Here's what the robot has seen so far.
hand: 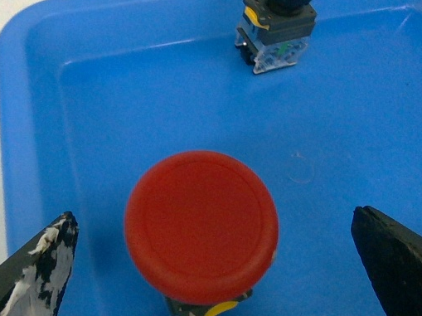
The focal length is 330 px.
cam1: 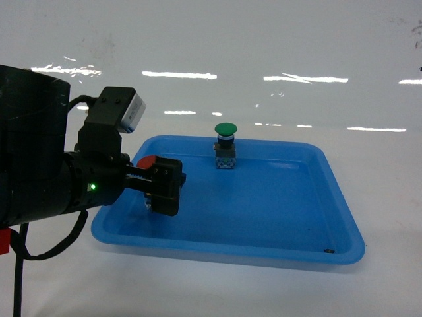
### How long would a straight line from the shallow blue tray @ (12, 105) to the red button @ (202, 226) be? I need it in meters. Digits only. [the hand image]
0.113

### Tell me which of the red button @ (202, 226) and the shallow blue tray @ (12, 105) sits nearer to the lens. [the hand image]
red button

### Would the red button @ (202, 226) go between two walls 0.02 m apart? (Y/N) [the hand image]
N

